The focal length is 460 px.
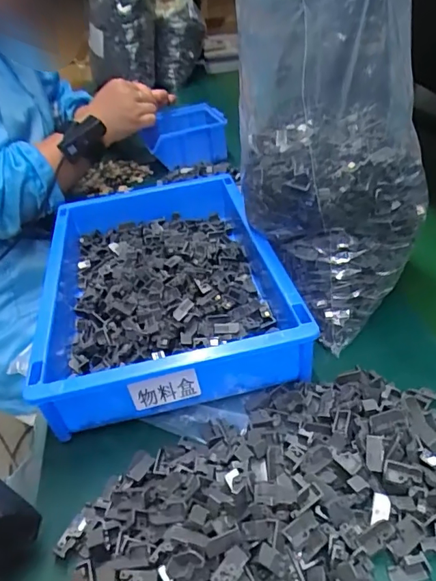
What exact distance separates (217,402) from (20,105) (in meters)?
0.62

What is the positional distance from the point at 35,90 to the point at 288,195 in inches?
25.76

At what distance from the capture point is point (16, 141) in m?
0.66

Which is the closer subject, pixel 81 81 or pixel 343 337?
pixel 343 337

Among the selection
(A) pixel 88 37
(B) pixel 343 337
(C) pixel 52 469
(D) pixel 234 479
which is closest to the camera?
(D) pixel 234 479

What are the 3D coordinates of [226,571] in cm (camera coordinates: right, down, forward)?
(0.5, 14.9, 24.6)

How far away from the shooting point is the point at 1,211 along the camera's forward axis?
640 mm

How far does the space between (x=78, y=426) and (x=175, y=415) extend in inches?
2.88

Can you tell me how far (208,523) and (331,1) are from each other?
1.037ft

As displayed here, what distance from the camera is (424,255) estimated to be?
0.52m

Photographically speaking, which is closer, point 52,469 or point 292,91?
point 52,469

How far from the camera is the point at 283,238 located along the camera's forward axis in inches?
16.28

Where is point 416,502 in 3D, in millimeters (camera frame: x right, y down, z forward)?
(120, 127, 279)

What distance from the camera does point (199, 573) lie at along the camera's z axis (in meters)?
0.26

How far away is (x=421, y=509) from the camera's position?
27.7cm

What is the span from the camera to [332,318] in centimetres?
40.2

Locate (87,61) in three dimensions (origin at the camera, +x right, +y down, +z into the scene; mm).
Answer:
(-386, -676, 1363)

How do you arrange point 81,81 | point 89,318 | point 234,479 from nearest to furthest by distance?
point 234,479 → point 89,318 → point 81,81

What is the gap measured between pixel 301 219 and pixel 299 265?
0.05 m

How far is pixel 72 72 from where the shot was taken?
1.51 m

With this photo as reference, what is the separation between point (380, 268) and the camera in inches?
15.67

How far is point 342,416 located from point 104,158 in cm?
63.4

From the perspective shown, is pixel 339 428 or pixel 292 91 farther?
pixel 292 91
